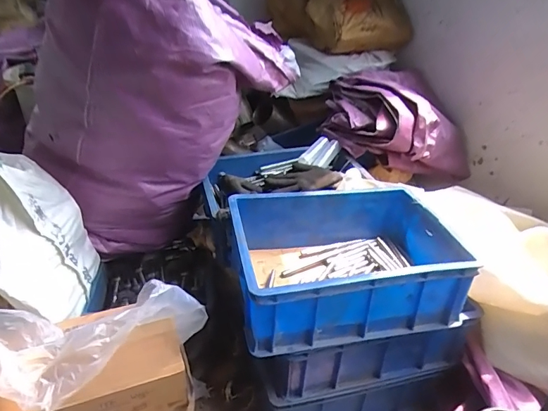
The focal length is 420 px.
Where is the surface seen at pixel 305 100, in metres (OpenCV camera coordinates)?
(0.101, -0.338, 1.364)

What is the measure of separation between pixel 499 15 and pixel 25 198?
1184 mm

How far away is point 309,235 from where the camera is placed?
921 millimetres

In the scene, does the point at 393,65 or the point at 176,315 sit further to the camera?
the point at 393,65

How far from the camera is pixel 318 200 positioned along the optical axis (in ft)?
2.88

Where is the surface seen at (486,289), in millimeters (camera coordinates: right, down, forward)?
(398, 158, 792)

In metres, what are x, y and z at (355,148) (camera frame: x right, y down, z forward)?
(0.214, -0.151, 1.110)

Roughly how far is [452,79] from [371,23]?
0.967 ft

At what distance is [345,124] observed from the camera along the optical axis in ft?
3.69

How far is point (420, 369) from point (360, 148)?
1.802ft

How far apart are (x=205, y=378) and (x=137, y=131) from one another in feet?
1.75

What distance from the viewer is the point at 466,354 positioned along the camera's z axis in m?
0.85

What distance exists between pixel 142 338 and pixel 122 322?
64 millimetres

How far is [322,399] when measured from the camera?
2.626ft

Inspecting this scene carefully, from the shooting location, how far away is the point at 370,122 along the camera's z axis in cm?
107.5

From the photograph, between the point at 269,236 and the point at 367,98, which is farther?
the point at 367,98

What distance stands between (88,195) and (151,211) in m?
0.15

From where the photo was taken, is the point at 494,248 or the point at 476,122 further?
the point at 476,122

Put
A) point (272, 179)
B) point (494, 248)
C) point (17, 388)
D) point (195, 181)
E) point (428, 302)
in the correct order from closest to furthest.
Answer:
point (17, 388)
point (428, 302)
point (494, 248)
point (195, 181)
point (272, 179)

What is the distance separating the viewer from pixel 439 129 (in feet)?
3.52

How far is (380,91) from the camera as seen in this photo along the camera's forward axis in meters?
1.07

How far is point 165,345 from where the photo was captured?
725 millimetres

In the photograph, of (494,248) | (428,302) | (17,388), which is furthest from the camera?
(494,248)
